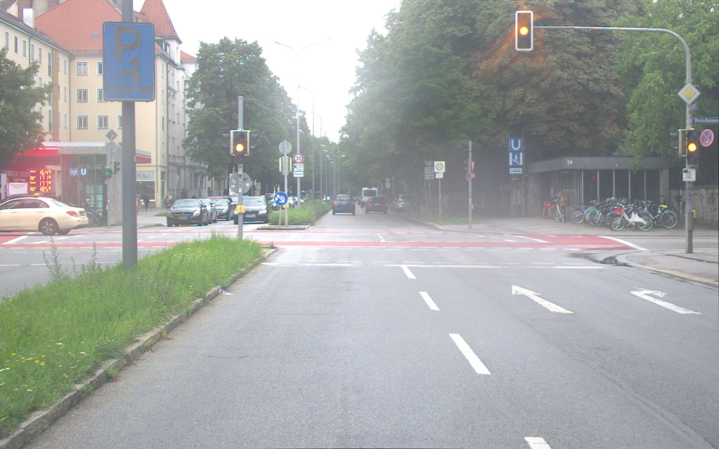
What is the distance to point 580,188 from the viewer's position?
207 feet

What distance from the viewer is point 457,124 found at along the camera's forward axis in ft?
233

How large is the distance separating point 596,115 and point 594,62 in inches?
119

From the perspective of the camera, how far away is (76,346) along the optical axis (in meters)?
9.81

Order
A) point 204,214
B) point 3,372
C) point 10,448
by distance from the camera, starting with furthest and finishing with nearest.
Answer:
point 204,214 > point 3,372 > point 10,448

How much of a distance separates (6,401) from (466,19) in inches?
2779

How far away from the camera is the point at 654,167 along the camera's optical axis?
59344 mm

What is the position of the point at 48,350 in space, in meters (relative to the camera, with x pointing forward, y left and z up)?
(9.53, 2.30, -0.97)

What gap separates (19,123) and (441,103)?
80.9ft

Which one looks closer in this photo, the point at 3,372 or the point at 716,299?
the point at 3,372

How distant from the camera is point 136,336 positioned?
1148 cm

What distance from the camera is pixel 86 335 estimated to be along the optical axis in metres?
10.3

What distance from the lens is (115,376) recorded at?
993cm

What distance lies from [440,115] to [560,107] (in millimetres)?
6531

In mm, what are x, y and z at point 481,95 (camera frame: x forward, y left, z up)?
(73326, -7082, 7039)

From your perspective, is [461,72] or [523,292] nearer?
[523,292]

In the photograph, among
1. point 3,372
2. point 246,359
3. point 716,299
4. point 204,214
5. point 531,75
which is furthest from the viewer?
point 531,75

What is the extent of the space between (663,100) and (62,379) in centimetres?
4472

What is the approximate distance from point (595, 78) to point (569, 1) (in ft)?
15.9

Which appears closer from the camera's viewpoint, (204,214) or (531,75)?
(204,214)

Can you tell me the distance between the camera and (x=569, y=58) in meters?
69.4

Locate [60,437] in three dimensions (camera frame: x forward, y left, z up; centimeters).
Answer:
(788, 183, -133)

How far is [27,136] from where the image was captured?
76.3 meters
